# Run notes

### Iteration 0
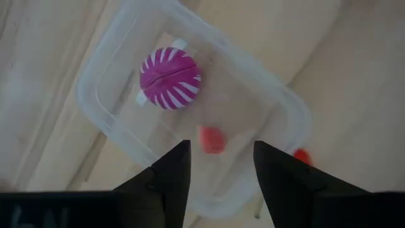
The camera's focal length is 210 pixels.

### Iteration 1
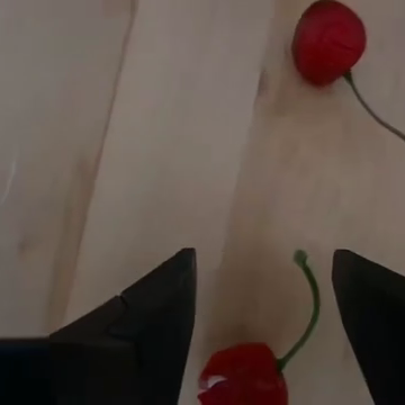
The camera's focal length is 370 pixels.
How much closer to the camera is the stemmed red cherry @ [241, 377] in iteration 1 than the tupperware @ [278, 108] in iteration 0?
86 mm
